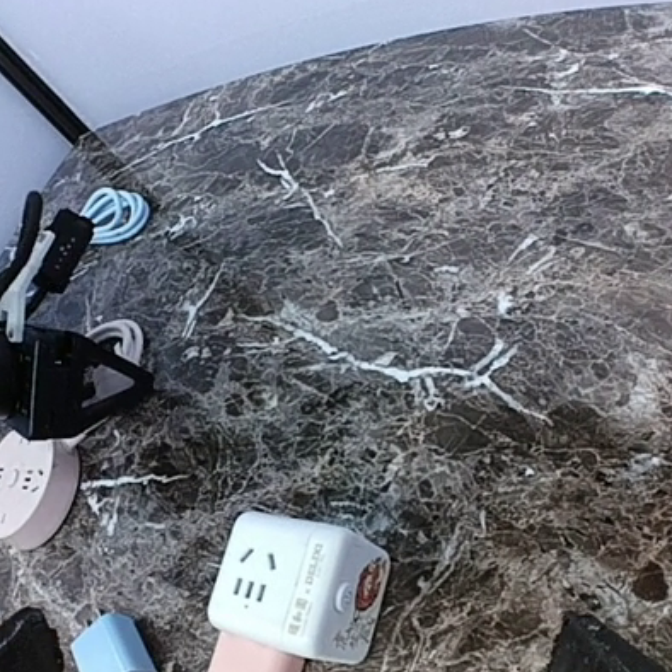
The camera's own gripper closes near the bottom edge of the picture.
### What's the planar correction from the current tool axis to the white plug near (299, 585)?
The in-plane displacement from the gripper axis to the white plug near (299, 585) amounts to 0.3 centimeters to the left and 9.2 centimeters down.

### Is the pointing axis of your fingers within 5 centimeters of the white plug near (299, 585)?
no

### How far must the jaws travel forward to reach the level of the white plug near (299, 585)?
The forward offset of the white plug near (299, 585) from the gripper's fingertips along the approach axis is 10.0 centimeters.

